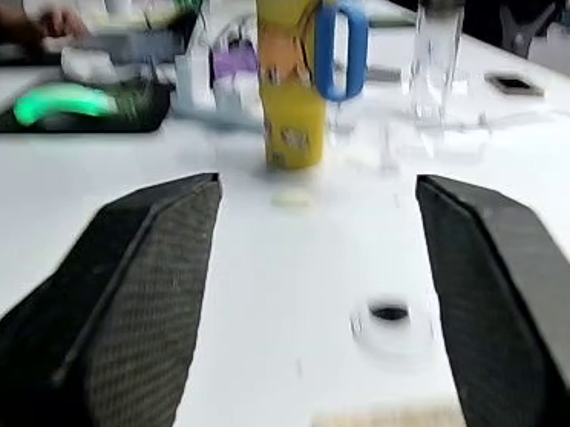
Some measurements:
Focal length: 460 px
Question: how wide would u say the blue handle seen at <328, 11> is
Answer: about 0.051 m

Question: Work out which of the blue handle seen at <328, 11> and the bottle seen at <442, 0> is closer to the camera.
Answer: the blue handle

Question: Sanity check: how long is the blue handle seen at <328, 11> really?
Answer: about 0.097 m

